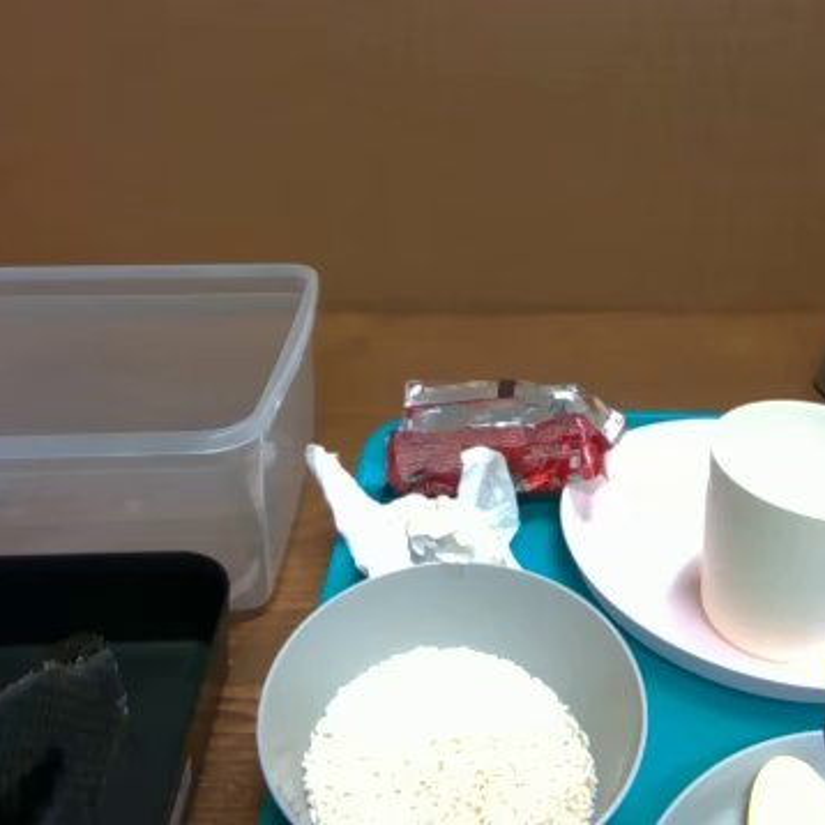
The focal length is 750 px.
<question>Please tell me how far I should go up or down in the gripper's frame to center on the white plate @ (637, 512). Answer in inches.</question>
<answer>It's 5.4 inches down in the gripper's frame.</answer>
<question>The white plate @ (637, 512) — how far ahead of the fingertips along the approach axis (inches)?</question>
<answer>The white plate @ (637, 512): 9.6 inches.</answer>
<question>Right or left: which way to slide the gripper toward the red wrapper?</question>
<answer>Hmm, right.</answer>
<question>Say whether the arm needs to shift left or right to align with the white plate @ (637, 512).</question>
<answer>It's right for the white plate @ (637, 512).</answer>
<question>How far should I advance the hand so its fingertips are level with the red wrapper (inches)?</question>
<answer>10.1 inches or so.</answer>
